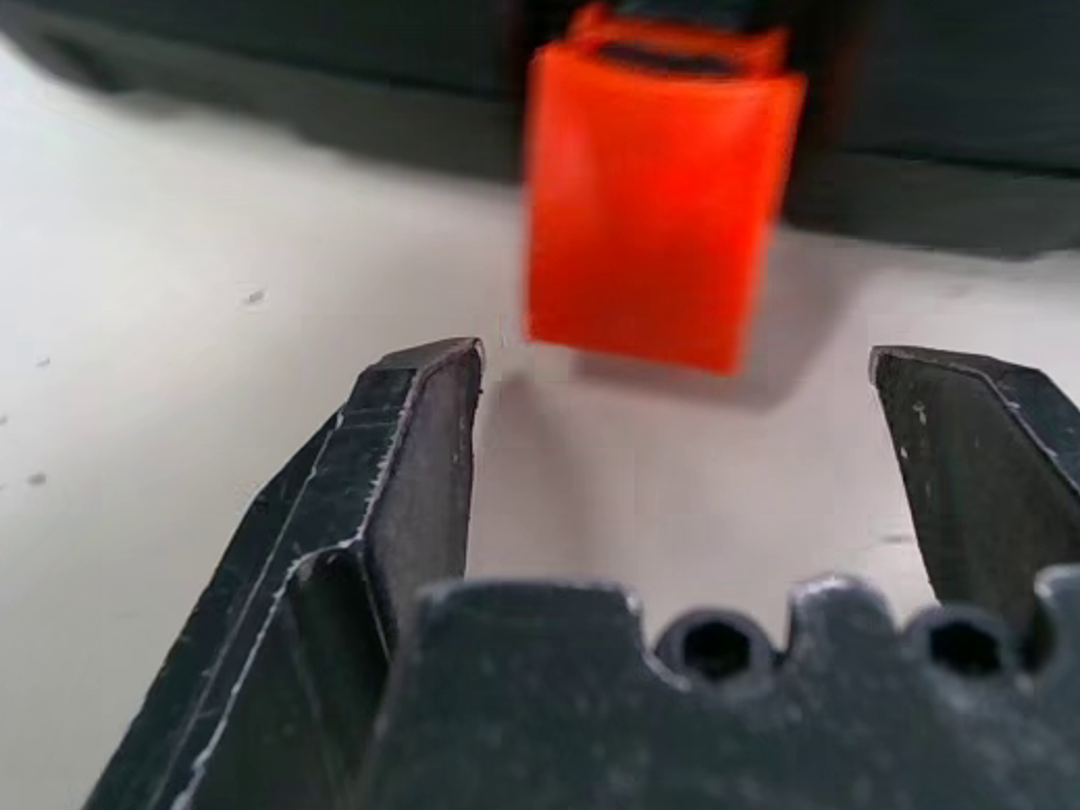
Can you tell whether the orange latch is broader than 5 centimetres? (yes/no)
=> No.
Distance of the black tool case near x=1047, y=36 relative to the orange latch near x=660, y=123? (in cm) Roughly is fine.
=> Around 4 centimetres.
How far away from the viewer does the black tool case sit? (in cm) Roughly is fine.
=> Around 8 centimetres.
